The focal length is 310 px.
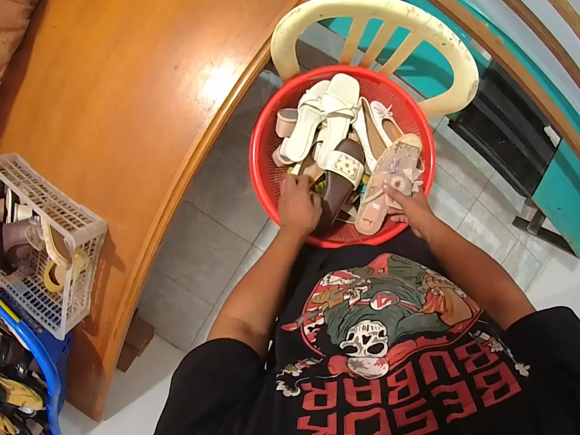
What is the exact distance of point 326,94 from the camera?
0.700 m

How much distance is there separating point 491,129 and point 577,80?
31.5 centimetres

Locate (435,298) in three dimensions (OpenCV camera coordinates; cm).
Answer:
(15.8, 9.0, 30.9)

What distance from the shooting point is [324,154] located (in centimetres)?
74.6

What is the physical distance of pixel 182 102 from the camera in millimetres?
593

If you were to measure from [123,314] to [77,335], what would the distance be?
22.3cm

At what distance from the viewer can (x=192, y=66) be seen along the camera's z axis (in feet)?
1.890

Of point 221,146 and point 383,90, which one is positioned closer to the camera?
point 383,90

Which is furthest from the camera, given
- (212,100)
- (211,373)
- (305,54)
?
(305,54)

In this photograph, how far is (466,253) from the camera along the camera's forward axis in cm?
43.4

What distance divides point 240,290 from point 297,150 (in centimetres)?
39.5

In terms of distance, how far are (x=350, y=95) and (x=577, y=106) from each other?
76.2 centimetres

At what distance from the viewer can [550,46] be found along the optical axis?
47.3cm

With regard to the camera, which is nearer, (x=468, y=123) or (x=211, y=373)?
(x=211, y=373)

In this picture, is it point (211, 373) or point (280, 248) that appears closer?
point (211, 373)

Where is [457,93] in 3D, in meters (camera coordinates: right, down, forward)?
(0.351, -0.268, 0.559)

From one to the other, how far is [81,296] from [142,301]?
860 millimetres

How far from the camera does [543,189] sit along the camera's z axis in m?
0.738

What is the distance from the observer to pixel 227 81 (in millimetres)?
583

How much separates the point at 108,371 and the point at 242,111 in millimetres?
1131

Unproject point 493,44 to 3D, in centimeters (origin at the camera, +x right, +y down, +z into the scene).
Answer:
(41.4, -36.7, 47.6)

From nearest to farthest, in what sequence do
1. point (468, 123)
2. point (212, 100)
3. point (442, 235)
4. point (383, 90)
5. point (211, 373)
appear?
point (211, 373) → point (442, 235) → point (212, 100) → point (468, 123) → point (383, 90)

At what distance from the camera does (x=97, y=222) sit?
0.637 m
